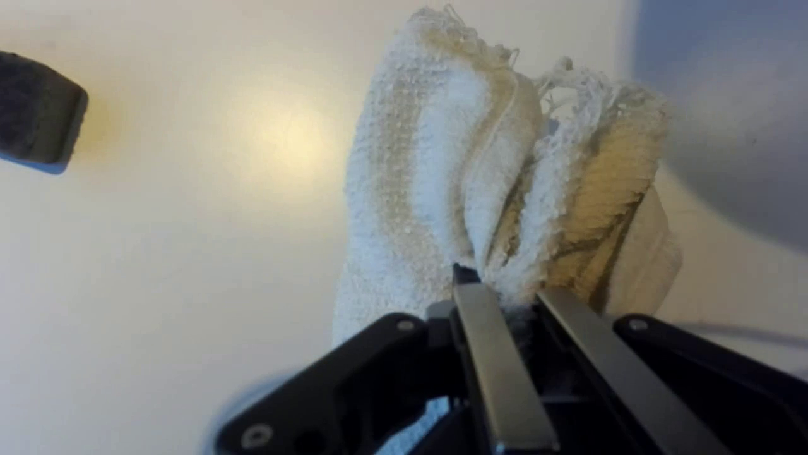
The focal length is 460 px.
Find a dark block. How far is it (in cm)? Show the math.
Position in the image: (38, 111)
Opposite edges: (18, 163), (47, 66)
Apparent size = √((47 − 18)² + (163 − 66)²) = 101 px
Actual size ≈ 5.5 cm
Depth = focal length × actual size ÷ apparent size = 460 × 5.5 ÷ 101 = 25.0 cm
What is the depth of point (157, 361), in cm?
26.7
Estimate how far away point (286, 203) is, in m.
0.27
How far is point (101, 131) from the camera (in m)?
0.27
